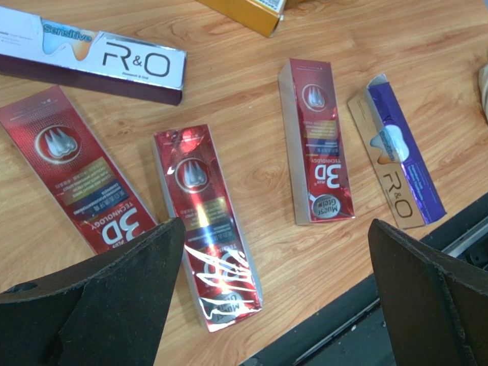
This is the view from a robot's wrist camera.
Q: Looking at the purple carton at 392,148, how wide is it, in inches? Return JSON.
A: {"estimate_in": 2.3}
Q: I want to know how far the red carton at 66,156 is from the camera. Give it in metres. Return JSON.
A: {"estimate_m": 0.286}
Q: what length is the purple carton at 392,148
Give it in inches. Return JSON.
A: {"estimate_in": 7.2}
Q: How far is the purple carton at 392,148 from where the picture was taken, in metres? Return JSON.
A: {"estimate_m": 0.409}
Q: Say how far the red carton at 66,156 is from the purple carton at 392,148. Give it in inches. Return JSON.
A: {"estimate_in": 13.7}
